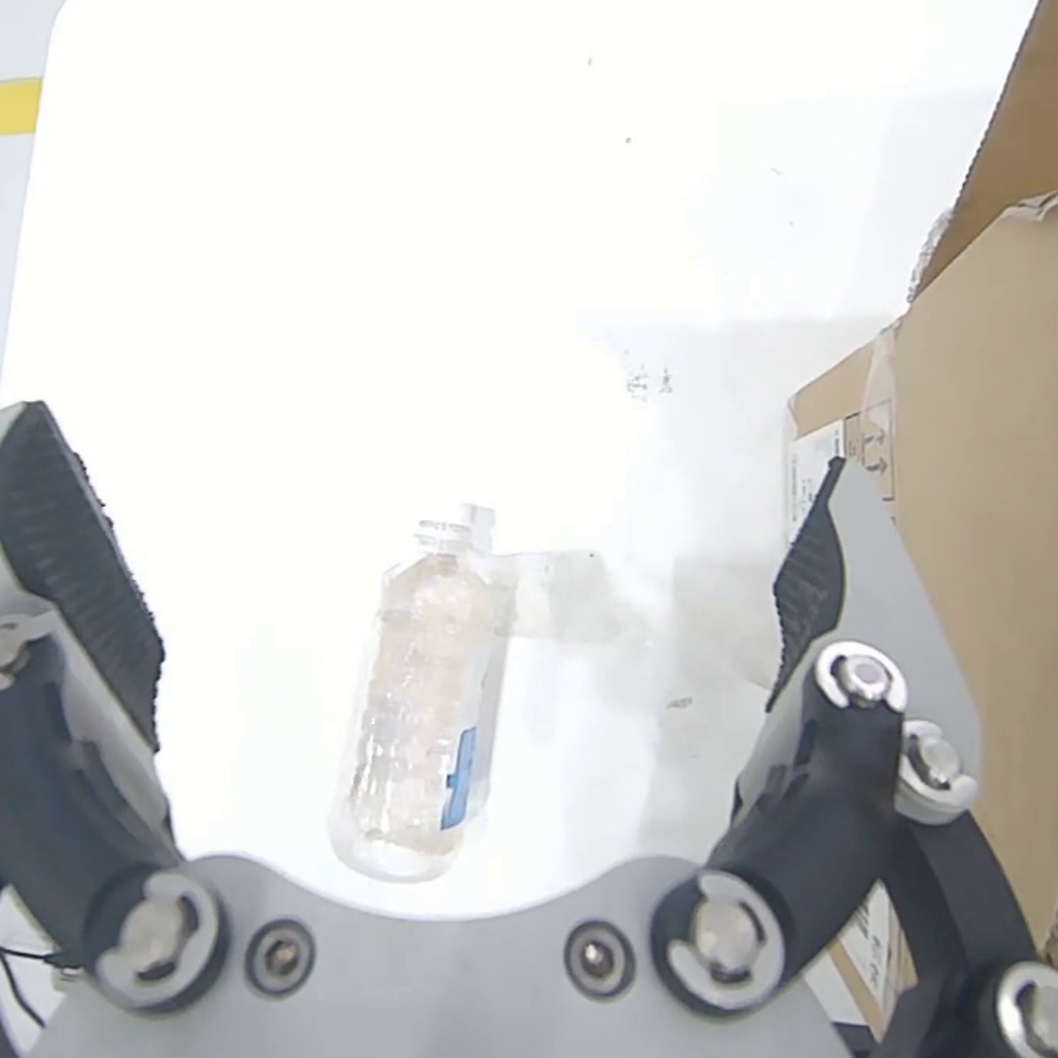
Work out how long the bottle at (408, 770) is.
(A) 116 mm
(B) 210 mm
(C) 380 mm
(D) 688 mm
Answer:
B
